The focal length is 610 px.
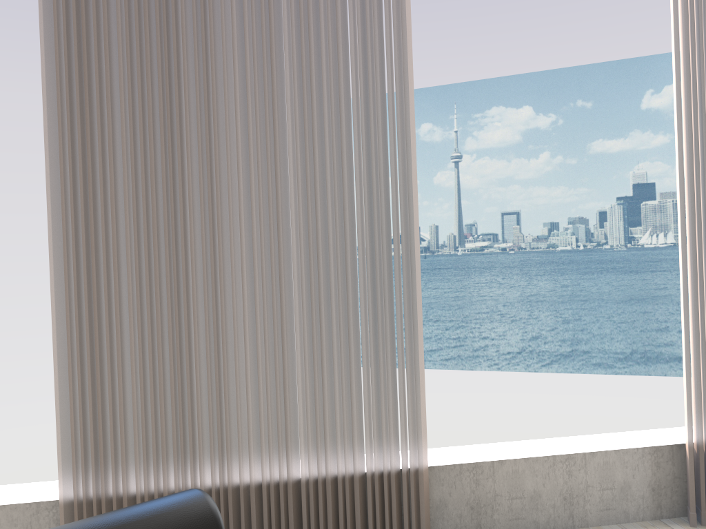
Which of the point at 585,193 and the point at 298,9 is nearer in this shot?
the point at 298,9

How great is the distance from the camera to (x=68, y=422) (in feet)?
5.96

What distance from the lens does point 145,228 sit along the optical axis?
1824mm

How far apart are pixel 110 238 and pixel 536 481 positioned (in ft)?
5.26

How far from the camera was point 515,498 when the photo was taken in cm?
208

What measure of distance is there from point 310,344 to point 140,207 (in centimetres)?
66

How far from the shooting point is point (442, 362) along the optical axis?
31.8m

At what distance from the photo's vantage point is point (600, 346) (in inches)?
1140

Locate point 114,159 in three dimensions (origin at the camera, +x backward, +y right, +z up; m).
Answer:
(-1.81, -0.71, 0.31)

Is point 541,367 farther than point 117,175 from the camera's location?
Yes

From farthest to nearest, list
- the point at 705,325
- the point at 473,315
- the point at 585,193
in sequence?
the point at 473,315 → the point at 585,193 → the point at 705,325

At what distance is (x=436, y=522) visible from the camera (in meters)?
2.04

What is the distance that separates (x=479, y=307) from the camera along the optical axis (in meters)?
31.0

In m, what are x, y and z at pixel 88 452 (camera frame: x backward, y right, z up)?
(-1.82, -0.79, -0.56)

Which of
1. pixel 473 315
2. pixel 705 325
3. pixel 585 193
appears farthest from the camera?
pixel 473 315

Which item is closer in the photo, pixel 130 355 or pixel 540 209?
pixel 130 355

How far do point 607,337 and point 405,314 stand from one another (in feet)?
96.9

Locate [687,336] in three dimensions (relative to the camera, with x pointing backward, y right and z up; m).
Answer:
(-2.09, 1.14, -0.25)

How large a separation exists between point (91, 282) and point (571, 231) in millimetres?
29741

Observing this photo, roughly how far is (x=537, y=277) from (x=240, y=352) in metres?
29.6

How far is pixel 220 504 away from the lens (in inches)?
73.2

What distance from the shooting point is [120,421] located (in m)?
1.82

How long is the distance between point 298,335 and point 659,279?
97.4 ft
